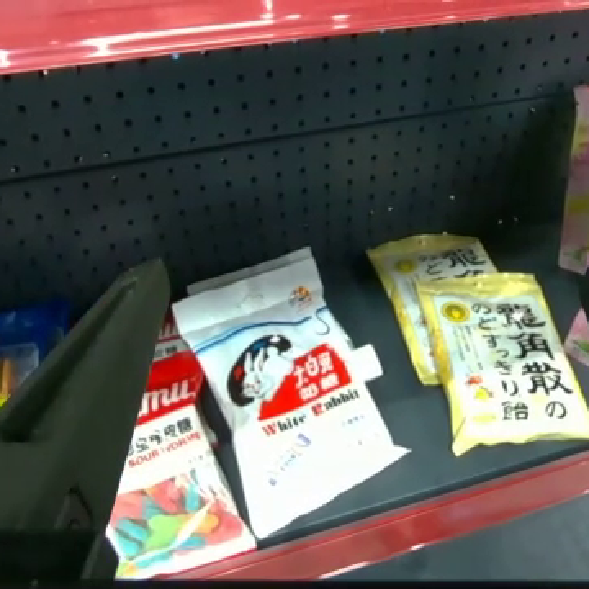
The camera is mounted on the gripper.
Input: Along whichever side is longest, how long is the white snack bag located at <264, 336>?
[a] 0.33 meters [b] 0.21 meters
Output: b
Input: Estimate, in the real 3D scene, the distance from the red shelf lip located at <344, 548> to the white snack bag located at <264, 336>.
[a] 0.38 meters [b] 0.19 meters
Output: b
Input: Let me know whether the white snack bag located at <264, 336> exceeds 0.073 meters in width.
[a] Yes [b] No
Output: a
